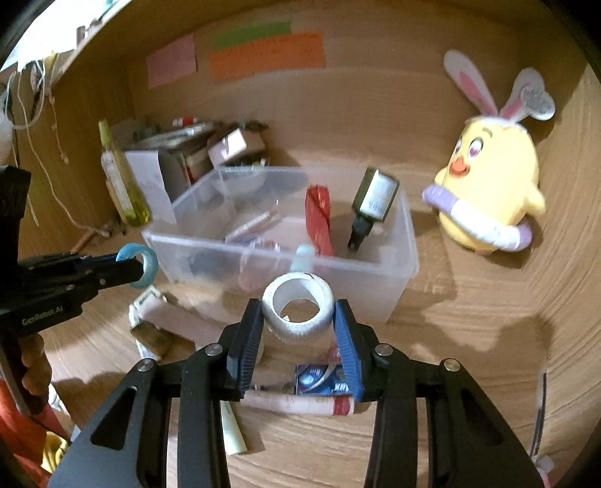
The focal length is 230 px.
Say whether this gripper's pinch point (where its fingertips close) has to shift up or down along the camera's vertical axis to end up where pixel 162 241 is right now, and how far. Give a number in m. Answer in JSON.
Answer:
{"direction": "up", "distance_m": 0.045}

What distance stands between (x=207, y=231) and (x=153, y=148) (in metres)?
0.169

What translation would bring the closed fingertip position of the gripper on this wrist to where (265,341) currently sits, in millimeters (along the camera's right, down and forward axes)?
(-29, 46, 67)

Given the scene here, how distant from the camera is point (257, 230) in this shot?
12.53 inches

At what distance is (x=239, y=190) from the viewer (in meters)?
0.333

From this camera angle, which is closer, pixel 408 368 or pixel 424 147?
pixel 408 368

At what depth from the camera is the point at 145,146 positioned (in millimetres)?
309

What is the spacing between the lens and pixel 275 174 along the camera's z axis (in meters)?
0.299

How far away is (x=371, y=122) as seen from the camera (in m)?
0.310

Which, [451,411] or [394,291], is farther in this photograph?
[394,291]

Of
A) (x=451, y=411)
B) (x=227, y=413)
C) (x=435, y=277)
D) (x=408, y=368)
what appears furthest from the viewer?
(x=435, y=277)

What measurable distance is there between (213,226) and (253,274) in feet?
0.515

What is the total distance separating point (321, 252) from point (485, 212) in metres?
0.188

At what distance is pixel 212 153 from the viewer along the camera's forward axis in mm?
345

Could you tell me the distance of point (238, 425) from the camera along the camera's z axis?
0.137 meters

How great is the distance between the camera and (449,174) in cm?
23.9

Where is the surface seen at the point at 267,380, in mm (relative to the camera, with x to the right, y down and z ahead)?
(-24, 107, 167)

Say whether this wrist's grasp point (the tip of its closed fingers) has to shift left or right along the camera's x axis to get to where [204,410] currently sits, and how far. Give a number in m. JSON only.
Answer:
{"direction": "left", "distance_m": 0.027}

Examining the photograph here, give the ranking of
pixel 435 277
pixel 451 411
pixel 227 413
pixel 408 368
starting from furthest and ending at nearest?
pixel 435 277 → pixel 227 413 → pixel 408 368 → pixel 451 411

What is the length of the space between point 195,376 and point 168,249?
183 mm

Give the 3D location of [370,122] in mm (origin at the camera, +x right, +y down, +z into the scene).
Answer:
(116, -197, 311)

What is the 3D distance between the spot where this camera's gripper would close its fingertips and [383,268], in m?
0.067

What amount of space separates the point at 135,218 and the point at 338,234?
0.369m

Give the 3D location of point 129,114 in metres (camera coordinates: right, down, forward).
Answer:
(-0.409, -0.330, 0.385)

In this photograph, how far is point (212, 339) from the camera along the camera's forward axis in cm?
18.1

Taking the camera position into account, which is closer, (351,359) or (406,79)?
(351,359)

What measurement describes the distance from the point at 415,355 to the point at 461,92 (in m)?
0.358
